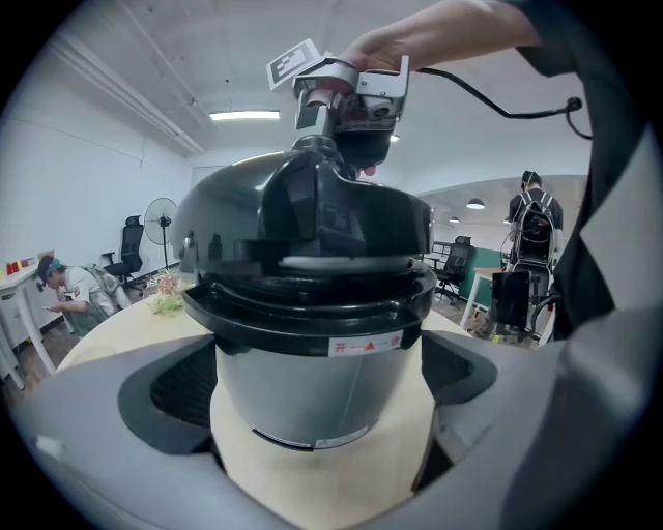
depth reading for the spot at pixel <189, 327> - 0.29 m.
camera depth of the spot at pixel <228, 163> - 2.99 m.
the spot at pixel <204, 159> distance to camera - 2.81 m.
